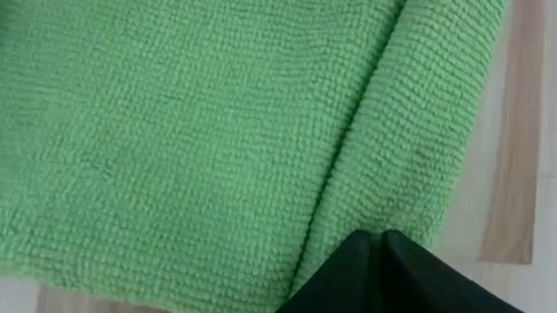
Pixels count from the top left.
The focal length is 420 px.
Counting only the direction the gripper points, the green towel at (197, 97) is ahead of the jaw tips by 0.7 in.
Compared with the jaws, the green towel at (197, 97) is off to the left.
